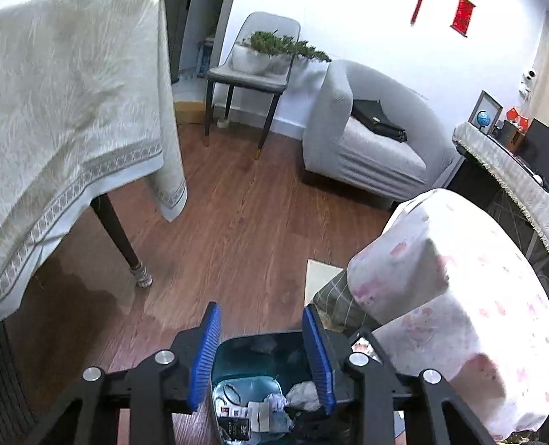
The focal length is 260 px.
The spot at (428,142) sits 3.6 ft from the camera.
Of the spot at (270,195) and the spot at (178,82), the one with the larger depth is the spot at (178,82).
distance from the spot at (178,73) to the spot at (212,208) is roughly 7.2 ft
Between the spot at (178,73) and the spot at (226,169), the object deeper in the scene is the spot at (178,73).
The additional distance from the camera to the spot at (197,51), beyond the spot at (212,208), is 4.8 ft.
